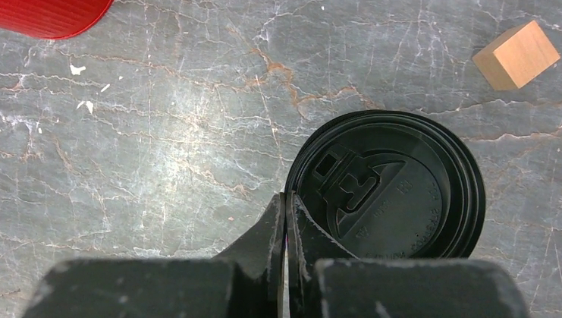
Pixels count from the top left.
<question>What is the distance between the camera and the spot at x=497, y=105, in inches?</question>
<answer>Depth: 7.7 inches.</answer>
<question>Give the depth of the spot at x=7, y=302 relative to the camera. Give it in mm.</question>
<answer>It's 260 millimetres away.</answer>
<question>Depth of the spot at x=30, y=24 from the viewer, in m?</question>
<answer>0.189 metres.</answer>
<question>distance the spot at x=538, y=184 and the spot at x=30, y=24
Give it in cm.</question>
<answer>My estimate is 31.9 centimetres.</answer>
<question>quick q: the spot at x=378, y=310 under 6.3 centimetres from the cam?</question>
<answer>Yes</answer>
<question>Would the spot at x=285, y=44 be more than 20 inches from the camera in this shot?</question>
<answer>No</answer>
